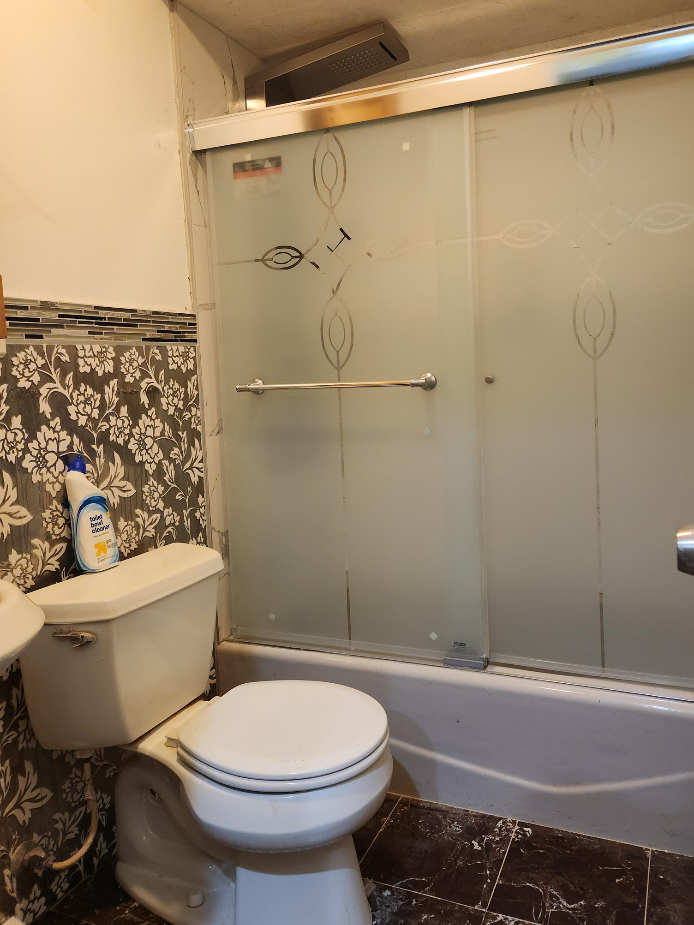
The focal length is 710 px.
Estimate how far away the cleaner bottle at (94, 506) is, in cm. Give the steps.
Edge pixels: (76, 454), (100, 571)
Real span ≈ 25.7 cm
Span in pixels = √((100 − 76)² + (571 − 454)²) = 119 px
Distance = focal length × real span ÷ span in pixels = 710 × 25.7 ÷ 119 = 153.3 cm
